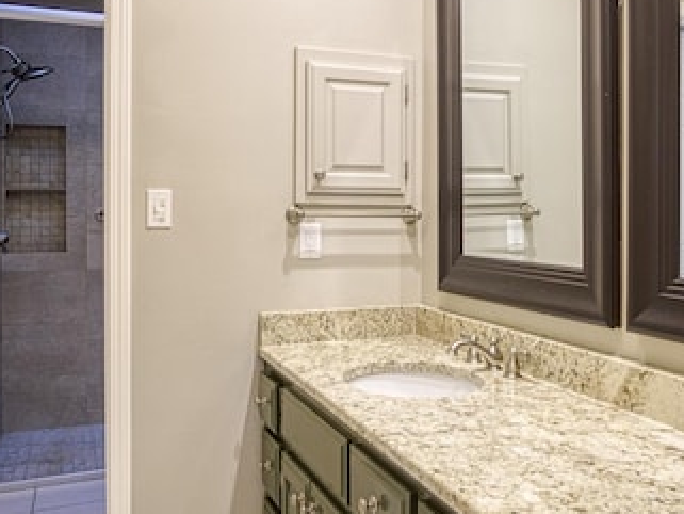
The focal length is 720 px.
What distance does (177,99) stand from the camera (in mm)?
2244

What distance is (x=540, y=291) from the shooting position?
70.4 inches

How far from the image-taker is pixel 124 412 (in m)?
2.26

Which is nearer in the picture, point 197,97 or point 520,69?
point 520,69

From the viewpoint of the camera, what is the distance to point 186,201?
7.46ft

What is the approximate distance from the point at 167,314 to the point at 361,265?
636 millimetres

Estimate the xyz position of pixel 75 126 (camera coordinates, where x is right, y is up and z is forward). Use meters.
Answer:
(-1.54, 0.77, 4.38)

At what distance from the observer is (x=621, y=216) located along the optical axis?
1.54 m

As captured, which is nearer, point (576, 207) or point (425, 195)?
point (576, 207)

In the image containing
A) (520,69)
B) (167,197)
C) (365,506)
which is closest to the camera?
(365,506)

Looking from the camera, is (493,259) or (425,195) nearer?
(493,259)

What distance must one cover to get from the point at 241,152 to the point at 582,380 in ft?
4.17

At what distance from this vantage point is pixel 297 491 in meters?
1.95

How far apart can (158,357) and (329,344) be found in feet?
1.70

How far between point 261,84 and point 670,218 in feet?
4.56

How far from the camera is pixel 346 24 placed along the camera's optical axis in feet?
7.83

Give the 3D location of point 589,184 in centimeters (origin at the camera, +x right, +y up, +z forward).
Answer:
(57, 17, 161)

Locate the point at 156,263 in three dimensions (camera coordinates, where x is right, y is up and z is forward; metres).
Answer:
(-0.55, -0.02, 2.26)

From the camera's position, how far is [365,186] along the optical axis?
7.86ft

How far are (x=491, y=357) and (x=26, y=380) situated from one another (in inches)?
124

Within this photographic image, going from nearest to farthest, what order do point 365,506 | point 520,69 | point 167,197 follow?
1. point 365,506
2. point 520,69
3. point 167,197

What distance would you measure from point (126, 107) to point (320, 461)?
1.18 m

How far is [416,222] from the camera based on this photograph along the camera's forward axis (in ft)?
8.12
